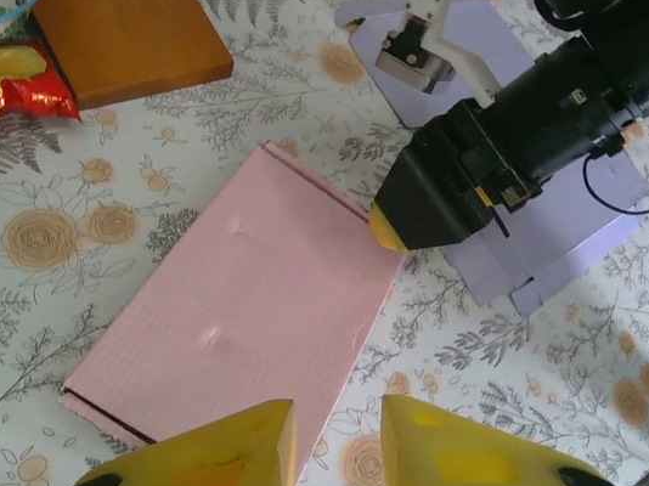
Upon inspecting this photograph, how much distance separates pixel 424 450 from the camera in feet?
0.226

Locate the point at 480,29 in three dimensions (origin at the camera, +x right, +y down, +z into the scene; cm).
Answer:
(17.6, -24.0, 52.9)

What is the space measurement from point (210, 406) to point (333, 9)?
0.389 meters

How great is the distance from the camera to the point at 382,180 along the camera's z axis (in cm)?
40.4

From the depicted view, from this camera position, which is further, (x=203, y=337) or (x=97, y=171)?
(x=97, y=171)

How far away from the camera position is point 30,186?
0.299m

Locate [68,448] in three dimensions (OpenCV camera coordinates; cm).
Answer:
(-13.8, 11.1, 25.3)

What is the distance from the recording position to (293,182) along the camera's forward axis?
333 millimetres

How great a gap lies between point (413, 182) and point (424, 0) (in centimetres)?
10.4

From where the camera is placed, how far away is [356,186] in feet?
1.285

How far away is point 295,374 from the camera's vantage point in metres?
0.281

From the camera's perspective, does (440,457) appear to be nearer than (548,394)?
Yes

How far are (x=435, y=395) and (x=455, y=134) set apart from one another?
195mm

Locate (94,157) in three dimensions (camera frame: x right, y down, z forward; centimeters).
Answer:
(-15.5, -5.8, 32.0)

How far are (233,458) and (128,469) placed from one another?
0.048ft

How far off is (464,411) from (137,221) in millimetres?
269

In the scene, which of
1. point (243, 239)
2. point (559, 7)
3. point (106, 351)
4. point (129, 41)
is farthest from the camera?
point (129, 41)

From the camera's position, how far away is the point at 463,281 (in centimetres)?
39.6

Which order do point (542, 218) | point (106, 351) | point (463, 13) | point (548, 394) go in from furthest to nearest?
1. point (463, 13)
2. point (542, 218)
3. point (548, 394)
4. point (106, 351)

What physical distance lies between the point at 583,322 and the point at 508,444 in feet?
1.366

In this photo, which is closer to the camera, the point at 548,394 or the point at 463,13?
the point at 548,394

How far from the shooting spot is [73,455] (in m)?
0.253

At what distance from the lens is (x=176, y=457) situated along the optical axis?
0.071 metres
